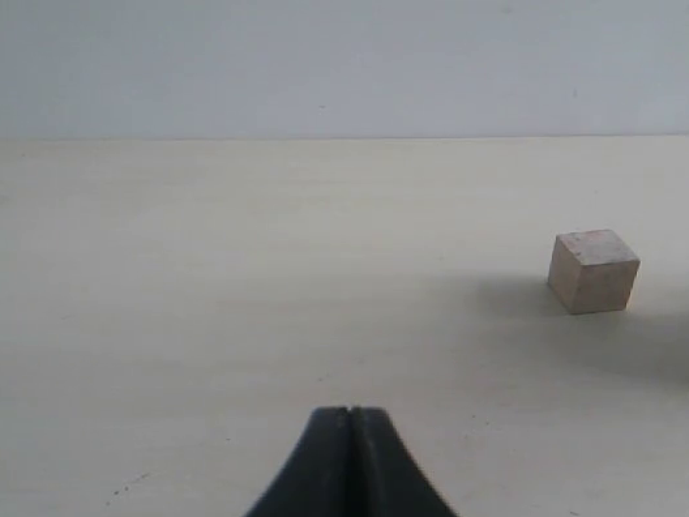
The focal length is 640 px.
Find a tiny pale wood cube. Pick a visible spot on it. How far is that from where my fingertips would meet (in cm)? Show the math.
Where the fingertips would meet: at (357, 455), depth: about 12.0 cm
Tiny pale wood cube: at (593, 270), depth: about 40.9 cm
Ahead = object depth - fingertip depth = 40.9 - 12.0 = 28.9 cm
Right of the fingertips: about 15.3 cm
Down from the fingertips: about -4.0 cm
Distance = sqrt(ahead^2 + right^2 + down^2) = sqrt(28.9^2 + 15.3^2 + (-4.0)^2) = 32.9 cm
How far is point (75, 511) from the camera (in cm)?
31.0
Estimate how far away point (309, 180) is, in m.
0.59
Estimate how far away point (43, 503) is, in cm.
31.4
